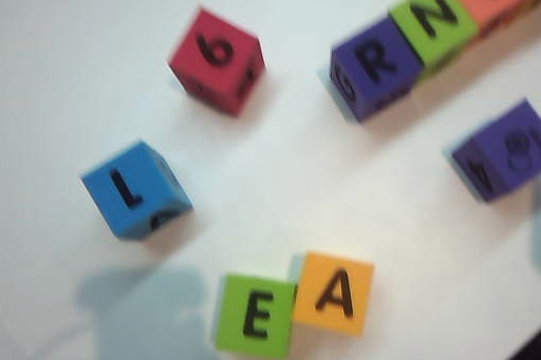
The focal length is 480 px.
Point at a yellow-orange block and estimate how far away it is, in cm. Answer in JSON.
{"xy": [334, 287], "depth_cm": 33.5}
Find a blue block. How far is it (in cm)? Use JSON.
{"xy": [512, 148], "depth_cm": 35.0}
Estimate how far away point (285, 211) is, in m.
0.394
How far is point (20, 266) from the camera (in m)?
0.388
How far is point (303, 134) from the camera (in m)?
0.403
